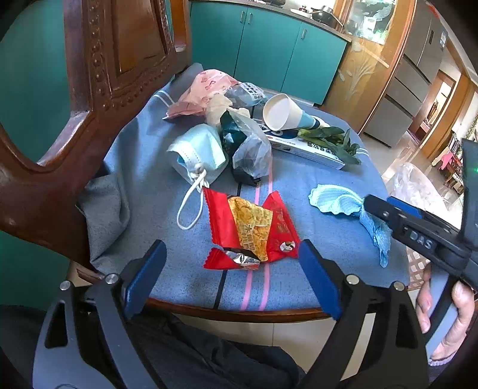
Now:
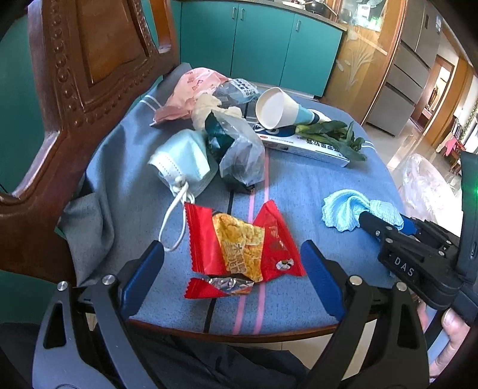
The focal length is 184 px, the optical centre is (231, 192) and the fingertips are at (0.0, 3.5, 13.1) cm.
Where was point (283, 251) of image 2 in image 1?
[287, 233]
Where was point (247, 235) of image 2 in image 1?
[257, 217]
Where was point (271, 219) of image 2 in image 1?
[276, 206]
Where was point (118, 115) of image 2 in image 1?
[139, 106]
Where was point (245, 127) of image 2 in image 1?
[256, 126]
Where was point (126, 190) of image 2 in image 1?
[141, 176]
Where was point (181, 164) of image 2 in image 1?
[200, 153]
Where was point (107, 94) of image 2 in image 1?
[131, 84]
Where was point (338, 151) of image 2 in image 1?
[335, 155]
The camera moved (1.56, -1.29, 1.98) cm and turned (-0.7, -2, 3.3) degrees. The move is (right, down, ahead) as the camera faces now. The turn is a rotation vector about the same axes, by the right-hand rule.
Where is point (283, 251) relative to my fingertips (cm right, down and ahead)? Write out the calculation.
In image 1: (287, 233)
Lens distortion: too large to triangulate
Depth by eye ≈ 12.3 cm
Right of the camera ≈ 3.8 cm
Down from the camera ≈ 4.2 cm
From the fingertips = (right, down, depth) − fingertips = (3.8, 4.2, 12.3) − (0.0, 3.5, 13.1) = (3.8, 0.7, -0.8) cm
Between the fingers? maybe
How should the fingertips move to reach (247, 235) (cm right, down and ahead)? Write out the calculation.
In image 1: (257, 217)
Lens distortion: small
Corrected for the turn = (257, 217) rotated by (0.7, 2, -3.3) degrees = (265, 213)
Disparity in y = 213 − 235 = -22 px
Pixels from centre = 213 − 192 = 21 px
Depth = (focal length × move down − pixels from centre × move ahead) ÷ disparity = (184 × (-1.29) − 21 × 1.98) ÷ (-22) = (-237.36 − 41.58) ÷ (-22) = -278.94 ÷ (-22) = 12.7 cm
Right of the camera = (x − centre x) × depth ÷ focal length = (247 − 231) × 12.7 ÷ 184 = 1.1 cm
Down from the camera = (y − centre y) × depth ÷ focal length = (235 − 192) × 12.7 ÷ 184 = 3.0 cm
From the fingertips = (right, down, depth) − fingertips = (1.1, 3.0, 12.7) − (0.0, 3.5, 13.1) = (1.1, -0.5, -0.4) cm
Between the fingers? yes
